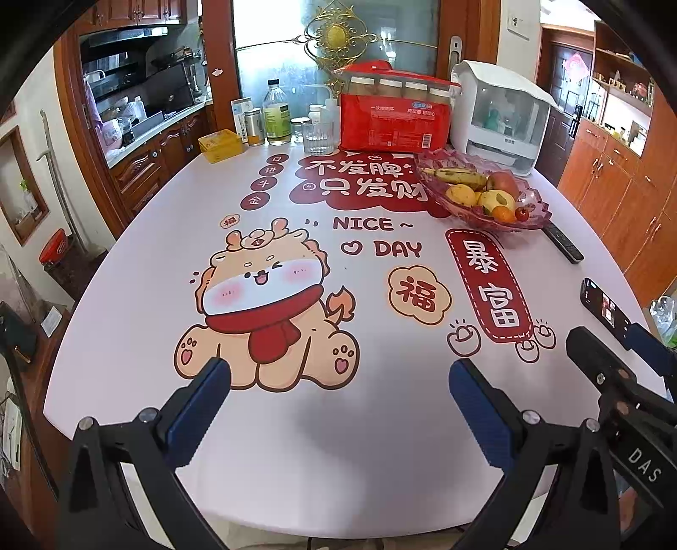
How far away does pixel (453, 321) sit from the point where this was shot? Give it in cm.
28.4

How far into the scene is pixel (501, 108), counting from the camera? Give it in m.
0.454

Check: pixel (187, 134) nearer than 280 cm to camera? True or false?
true

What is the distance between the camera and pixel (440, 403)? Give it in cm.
22.3

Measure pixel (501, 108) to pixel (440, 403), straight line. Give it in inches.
27.6

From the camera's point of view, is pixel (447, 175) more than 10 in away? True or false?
true

